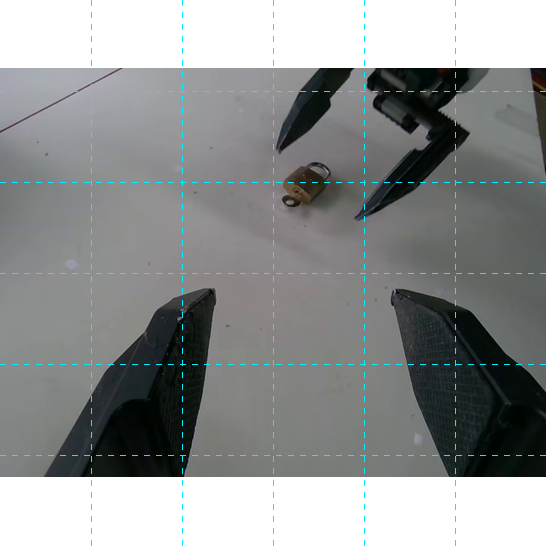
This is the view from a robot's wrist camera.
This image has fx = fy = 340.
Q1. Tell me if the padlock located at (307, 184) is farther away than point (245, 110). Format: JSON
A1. {"answer": false}

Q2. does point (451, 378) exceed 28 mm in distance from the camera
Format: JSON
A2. {"answer": true}

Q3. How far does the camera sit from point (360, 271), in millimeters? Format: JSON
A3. {"answer_mm": 217}

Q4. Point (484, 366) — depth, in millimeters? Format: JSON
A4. {"answer_mm": 63}

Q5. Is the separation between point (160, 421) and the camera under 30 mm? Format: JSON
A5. {"answer": false}

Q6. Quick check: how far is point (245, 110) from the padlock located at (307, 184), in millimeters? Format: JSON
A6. {"answer_mm": 104}

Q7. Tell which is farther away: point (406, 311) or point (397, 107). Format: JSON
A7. {"answer": "point (397, 107)"}

